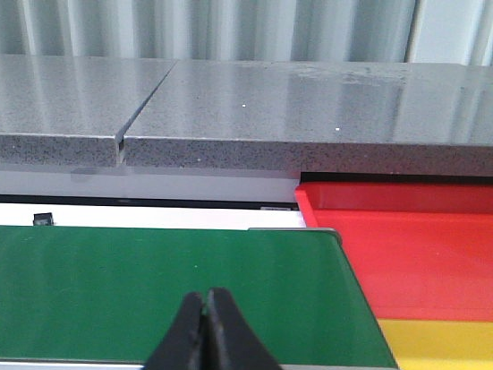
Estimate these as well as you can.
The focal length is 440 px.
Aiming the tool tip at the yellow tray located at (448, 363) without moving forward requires 17.9 centimeters to the right and 15.6 centimeters down.
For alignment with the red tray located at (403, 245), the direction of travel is right.
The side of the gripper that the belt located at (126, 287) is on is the left.
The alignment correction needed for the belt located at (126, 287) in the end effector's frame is 5.8 centimeters to the left and 9.1 centimeters down.
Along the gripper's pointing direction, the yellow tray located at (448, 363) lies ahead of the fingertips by 17.3 centimeters.
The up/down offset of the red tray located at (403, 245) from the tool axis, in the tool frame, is 14.1 centimeters down.
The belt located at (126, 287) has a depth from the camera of 30.8 centimeters.
